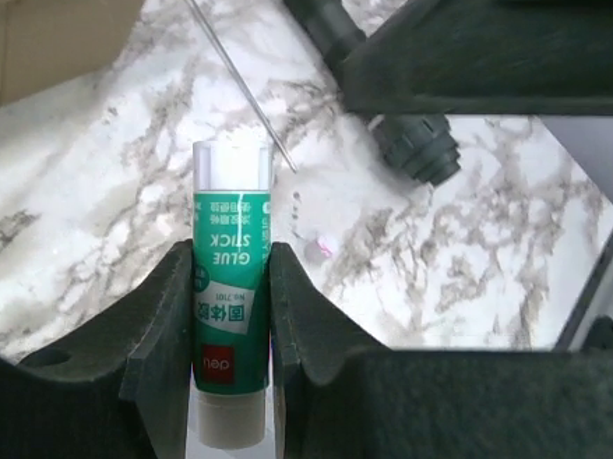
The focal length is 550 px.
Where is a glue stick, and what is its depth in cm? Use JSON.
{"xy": [233, 173], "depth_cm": 12.8}
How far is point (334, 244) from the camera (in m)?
0.469
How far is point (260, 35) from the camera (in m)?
0.532
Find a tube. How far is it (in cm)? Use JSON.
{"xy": [416, 145], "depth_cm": 48.5}
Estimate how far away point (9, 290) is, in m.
0.346
